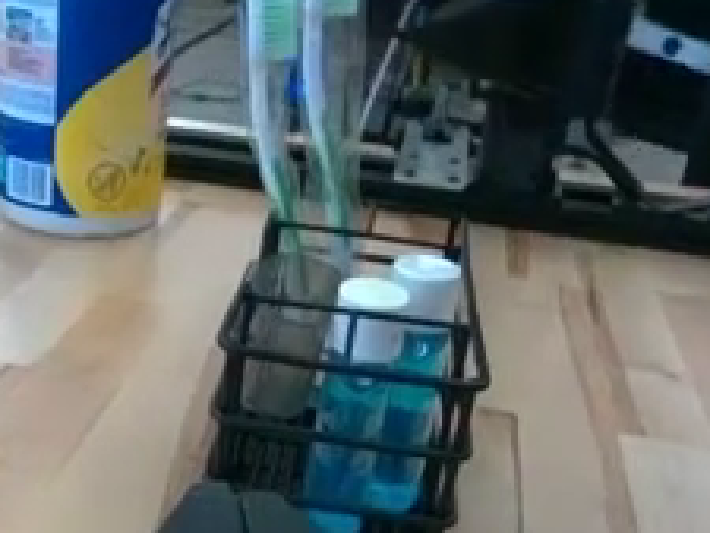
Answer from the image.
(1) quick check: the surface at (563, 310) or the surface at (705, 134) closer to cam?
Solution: The surface at (705, 134).
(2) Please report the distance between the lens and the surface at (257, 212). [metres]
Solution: 0.737 meters.
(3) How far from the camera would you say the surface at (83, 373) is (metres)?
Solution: 0.484 meters.
